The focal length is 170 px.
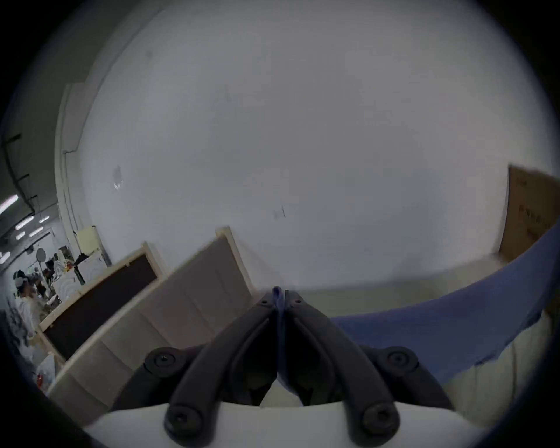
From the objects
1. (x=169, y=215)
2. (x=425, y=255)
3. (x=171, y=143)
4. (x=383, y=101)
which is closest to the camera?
(x=383, y=101)

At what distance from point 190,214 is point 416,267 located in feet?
3.725

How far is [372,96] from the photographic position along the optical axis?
0.393 metres

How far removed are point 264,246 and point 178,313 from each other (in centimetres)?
44.6

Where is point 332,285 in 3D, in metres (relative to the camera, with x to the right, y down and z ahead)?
(0.240, 0.278, 0.710)

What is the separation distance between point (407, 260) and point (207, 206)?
93.8 cm

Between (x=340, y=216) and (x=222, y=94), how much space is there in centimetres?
68.7

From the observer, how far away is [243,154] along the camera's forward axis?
600mm

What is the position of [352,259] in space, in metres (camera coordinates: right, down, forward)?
(0.298, 0.142, 0.639)

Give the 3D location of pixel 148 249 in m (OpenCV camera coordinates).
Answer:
(-1.038, 0.195, 1.037)

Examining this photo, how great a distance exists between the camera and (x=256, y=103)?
1.670 feet

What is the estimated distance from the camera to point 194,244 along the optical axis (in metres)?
0.869

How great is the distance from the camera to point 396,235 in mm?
547

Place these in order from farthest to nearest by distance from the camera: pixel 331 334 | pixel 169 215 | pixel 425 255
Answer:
pixel 169 215
pixel 425 255
pixel 331 334

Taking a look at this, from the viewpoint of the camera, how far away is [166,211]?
84.8 cm

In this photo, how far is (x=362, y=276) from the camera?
65.3 centimetres

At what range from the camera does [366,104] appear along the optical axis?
41.1cm

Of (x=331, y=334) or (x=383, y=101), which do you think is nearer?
(x=331, y=334)

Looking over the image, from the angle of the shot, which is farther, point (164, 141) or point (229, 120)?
point (164, 141)

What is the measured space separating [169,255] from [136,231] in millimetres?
480

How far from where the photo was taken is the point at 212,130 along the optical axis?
594 mm

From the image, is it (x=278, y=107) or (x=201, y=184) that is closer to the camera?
(x=278, y=107)

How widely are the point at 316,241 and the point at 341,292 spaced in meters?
0.259
